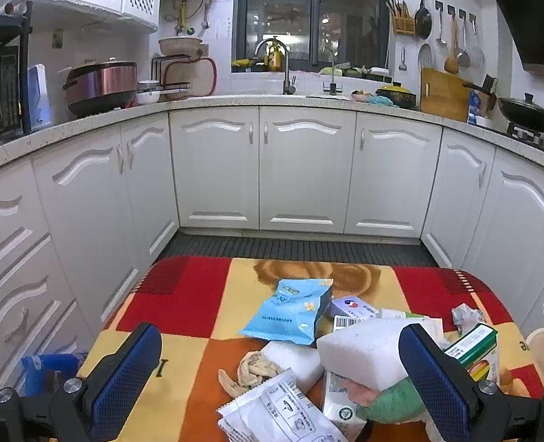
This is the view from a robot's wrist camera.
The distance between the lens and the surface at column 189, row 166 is 1.41 m.
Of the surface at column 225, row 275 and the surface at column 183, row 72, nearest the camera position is the surface at column 225, row 275.
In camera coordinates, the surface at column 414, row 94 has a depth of 1.46 m.
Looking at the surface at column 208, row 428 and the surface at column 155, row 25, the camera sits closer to the surface at column 208, row 428.
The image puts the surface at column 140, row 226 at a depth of 1.10 m.
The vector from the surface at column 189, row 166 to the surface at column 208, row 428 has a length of 1.34 m.
